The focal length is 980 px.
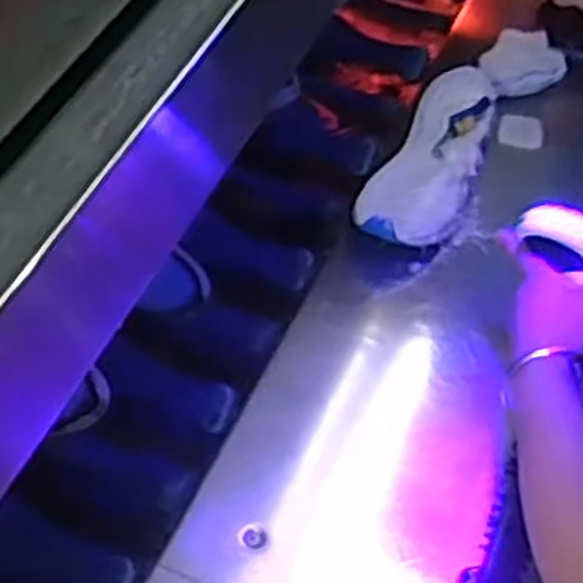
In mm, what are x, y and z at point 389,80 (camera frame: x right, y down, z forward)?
(136, -292, 1398)

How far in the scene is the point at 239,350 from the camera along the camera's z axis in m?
0.977

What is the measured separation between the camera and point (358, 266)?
100.6 centimetres

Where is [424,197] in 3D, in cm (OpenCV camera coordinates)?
(13.4, -9.4, 100.9)

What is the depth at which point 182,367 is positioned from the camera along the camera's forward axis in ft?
3.116

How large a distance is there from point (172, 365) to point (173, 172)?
216 mm

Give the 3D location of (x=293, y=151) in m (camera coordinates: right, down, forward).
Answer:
(0.002, -0.161, 1.152)

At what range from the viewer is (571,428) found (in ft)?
2.179

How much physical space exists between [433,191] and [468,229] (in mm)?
52

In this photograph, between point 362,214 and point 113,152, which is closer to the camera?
point 113,152

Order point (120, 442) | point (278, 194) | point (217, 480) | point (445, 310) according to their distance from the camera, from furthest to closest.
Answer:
point (278, 194) → point (445, 310) → point (120, 442) → point (217, 480)

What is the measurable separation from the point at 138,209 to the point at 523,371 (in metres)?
0.321

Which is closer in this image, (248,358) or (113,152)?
(113,152)

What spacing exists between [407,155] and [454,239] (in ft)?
0.337

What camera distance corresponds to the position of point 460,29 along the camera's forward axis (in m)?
1.267

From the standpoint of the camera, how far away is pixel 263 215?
115.2cm

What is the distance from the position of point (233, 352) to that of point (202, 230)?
140 mm

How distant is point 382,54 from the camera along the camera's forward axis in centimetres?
143.9

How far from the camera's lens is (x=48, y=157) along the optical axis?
445 mm

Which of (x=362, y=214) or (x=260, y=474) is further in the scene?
(x=362, y=214)

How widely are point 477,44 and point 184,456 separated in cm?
65.0

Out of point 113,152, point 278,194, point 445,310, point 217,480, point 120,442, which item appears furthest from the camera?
point 278,194

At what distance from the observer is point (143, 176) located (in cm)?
78.3
